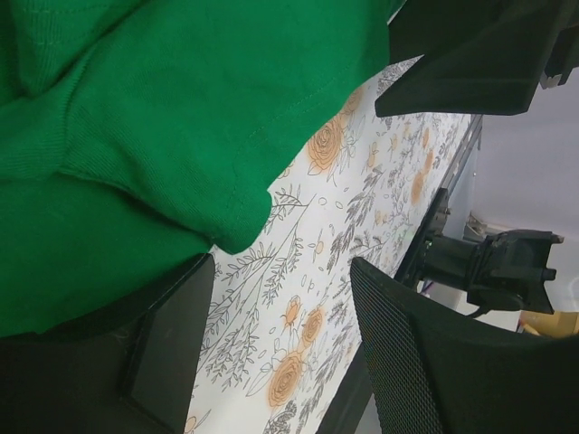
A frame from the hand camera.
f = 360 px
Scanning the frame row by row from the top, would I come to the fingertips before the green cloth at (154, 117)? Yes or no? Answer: No
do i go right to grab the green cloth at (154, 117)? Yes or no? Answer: No
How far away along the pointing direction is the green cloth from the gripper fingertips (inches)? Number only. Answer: 0.3
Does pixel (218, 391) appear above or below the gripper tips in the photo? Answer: Below
